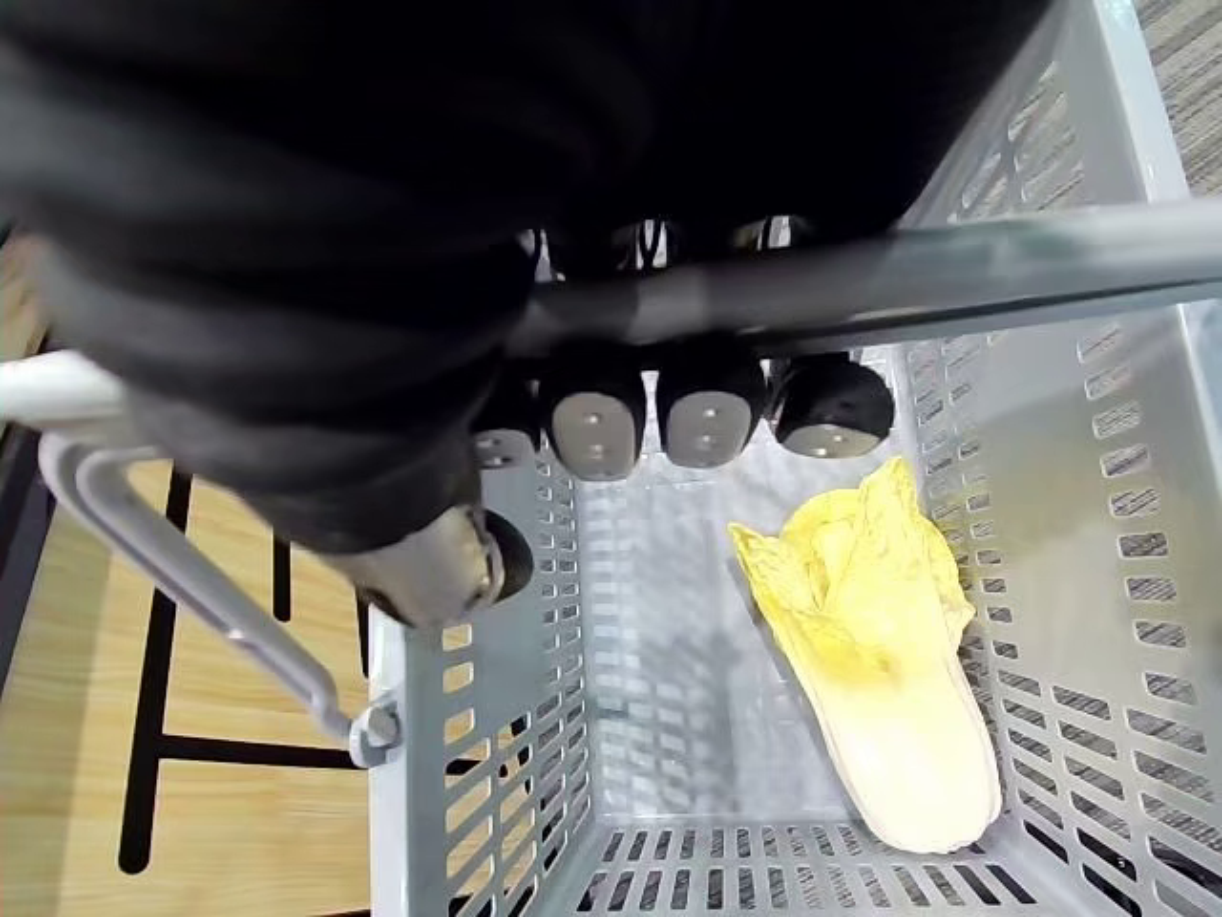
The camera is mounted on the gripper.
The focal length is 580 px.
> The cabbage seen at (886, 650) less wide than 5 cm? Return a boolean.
false
